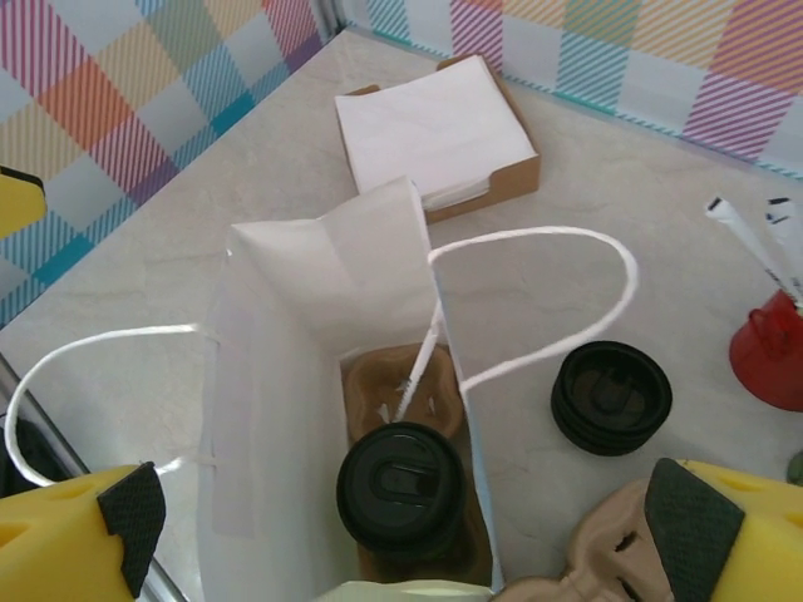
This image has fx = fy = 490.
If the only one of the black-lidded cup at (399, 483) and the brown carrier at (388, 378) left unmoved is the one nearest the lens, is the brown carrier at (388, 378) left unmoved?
No

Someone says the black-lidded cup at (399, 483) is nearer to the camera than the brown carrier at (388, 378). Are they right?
Yes

